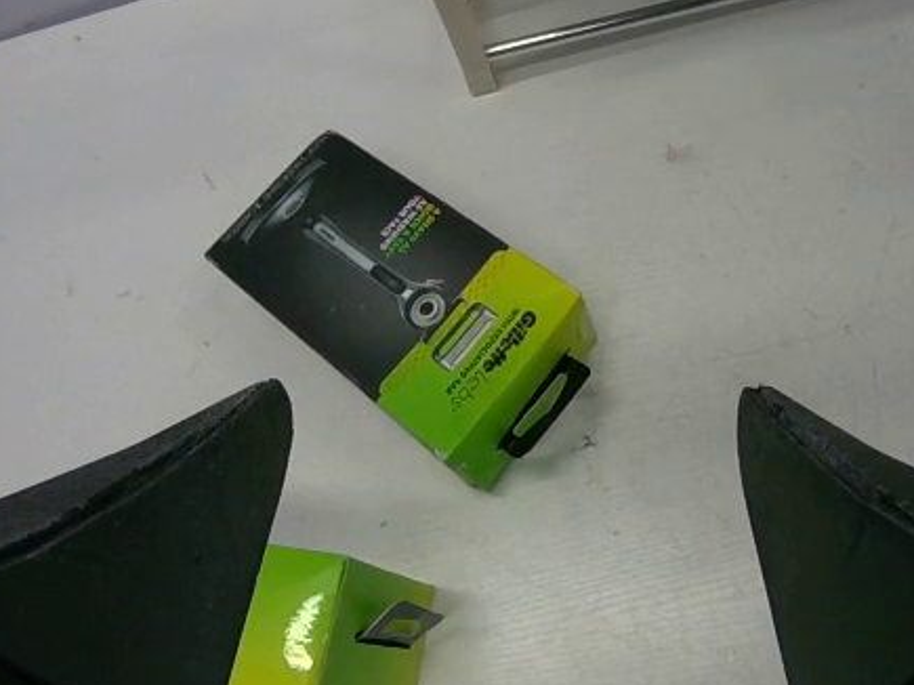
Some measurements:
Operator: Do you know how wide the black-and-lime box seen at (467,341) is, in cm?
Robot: 9.5
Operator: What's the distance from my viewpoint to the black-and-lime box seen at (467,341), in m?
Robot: 0.378
